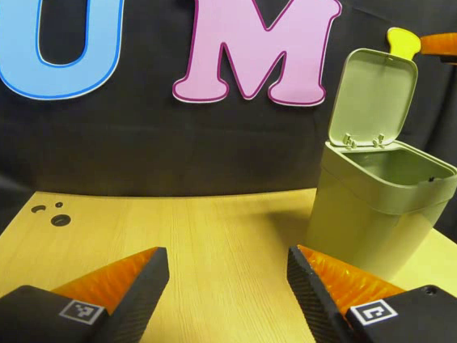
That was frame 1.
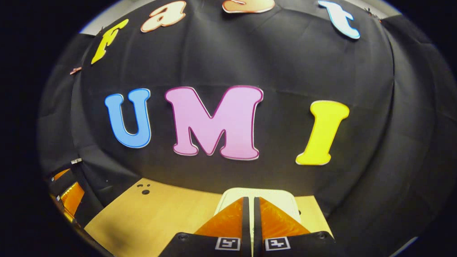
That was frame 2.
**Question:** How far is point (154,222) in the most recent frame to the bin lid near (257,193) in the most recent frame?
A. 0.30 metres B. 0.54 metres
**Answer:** B

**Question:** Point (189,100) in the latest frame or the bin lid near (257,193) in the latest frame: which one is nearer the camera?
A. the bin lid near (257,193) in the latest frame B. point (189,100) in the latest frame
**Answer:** A

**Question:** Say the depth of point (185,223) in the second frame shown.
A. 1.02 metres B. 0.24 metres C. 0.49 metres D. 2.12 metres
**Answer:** C

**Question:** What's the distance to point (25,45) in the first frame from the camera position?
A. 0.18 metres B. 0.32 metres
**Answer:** B

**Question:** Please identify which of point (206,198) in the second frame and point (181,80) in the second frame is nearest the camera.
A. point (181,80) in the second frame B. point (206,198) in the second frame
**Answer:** A

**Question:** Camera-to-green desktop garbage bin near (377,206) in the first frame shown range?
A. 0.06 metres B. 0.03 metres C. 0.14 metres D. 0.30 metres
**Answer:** D

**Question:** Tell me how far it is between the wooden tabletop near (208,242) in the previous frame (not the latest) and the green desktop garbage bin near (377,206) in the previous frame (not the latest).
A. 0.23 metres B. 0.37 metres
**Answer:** B

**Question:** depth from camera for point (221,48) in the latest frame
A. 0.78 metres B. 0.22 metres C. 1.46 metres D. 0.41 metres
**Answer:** D

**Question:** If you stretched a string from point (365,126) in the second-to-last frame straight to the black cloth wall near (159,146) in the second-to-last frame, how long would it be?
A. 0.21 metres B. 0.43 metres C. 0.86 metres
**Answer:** B

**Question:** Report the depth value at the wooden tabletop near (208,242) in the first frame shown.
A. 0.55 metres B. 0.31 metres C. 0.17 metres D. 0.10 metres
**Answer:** A

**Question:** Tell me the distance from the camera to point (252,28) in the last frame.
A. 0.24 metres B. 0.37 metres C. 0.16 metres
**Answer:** B

